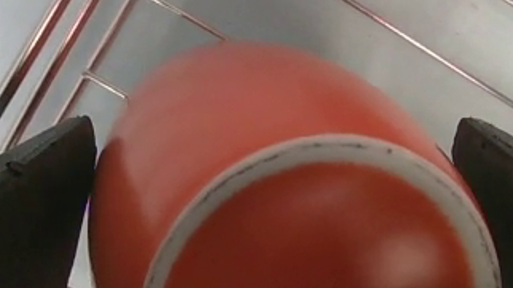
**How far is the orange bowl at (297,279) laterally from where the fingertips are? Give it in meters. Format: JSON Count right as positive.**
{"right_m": 0.004}

